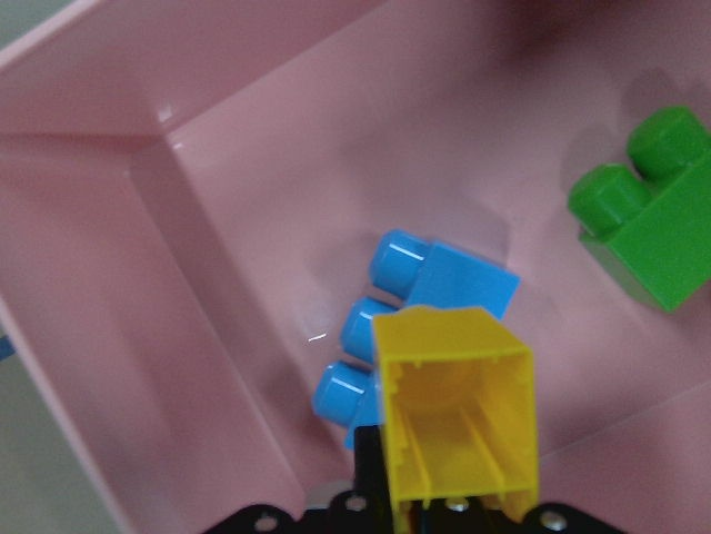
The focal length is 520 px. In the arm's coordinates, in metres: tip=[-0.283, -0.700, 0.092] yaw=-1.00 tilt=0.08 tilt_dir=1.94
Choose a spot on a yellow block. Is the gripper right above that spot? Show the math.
Yellow block: pixel (456, 369)
Going straight down, the gripper lands at: (399, 369)
Offset right in the image: about 0.017 m
Offset up in the image: about 0.030 m
Image right, in the arm's axes = (cos(yaw), sin(yaw)) = (cos(-1.00), sin(-1.00)) = (0.540, -0.841)
Image up, in the arm's axes = (-sin(yaw), cos(yaw)) = (0.841, 0.540)
Move = offset right * image right + offset up * image up = 0.017 * (0.540, -0.841) + 0.030 * (0.841, 0.540) = (0.034, 0.002) m
Target = tip + move = (-0.283, -0.700) + (0.034, 0.002) = (-0.249, -0.698) m
Distance to move = sqrt(0.034^2 + 0.002^2) = 0.034 m
Lined up (within 0.02 m)? 0.034 >= 0.02, so no
